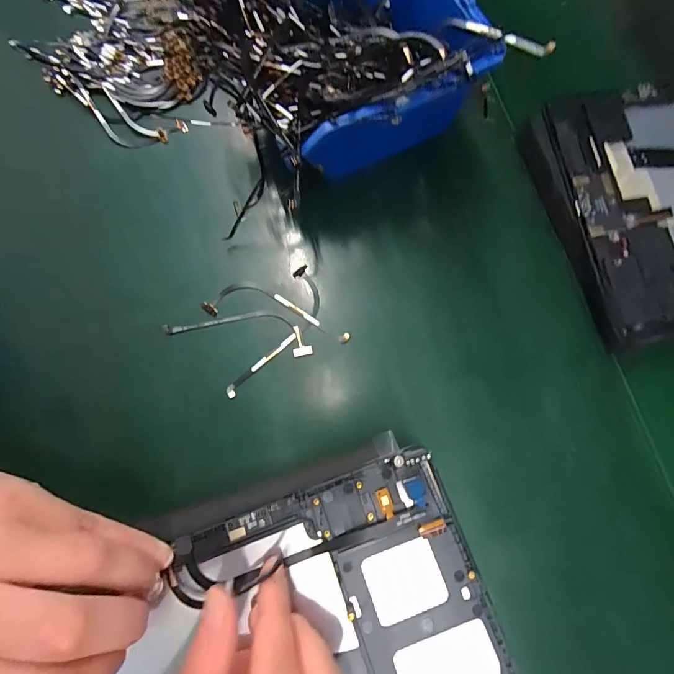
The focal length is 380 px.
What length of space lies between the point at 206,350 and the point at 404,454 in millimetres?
126

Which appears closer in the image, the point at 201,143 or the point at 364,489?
the point at 364,489

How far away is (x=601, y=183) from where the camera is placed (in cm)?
21.4

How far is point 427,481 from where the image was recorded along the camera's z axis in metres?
0.179

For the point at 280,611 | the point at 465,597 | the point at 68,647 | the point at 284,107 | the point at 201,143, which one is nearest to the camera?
the point at 68,647

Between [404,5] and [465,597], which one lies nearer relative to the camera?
[465,597]

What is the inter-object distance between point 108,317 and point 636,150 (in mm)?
340

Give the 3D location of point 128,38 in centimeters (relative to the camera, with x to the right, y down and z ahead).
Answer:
(-14.6, -20.8, 26.6)

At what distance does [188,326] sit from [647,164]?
0.930 ft

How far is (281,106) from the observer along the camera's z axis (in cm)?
19.6

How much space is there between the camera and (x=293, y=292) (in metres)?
0.229

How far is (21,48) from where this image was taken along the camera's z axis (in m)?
0.264

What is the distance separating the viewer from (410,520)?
0.175 metres

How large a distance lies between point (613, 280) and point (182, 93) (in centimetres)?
28.8

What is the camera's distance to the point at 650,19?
460 mm

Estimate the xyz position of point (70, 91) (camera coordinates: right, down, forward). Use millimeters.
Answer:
(-178, -163, 253)

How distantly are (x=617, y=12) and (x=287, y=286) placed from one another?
0.550m

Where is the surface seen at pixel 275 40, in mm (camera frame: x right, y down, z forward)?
(-33, -159, 204)

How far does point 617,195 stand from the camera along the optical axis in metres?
0.214

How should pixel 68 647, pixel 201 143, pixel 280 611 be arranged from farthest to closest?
1. pixel 201 143
2. pixel 280 611
3. pixel 68 647

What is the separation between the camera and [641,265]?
20.6cm

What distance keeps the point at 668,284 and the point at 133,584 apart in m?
0.290

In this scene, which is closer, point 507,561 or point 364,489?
point 364,489
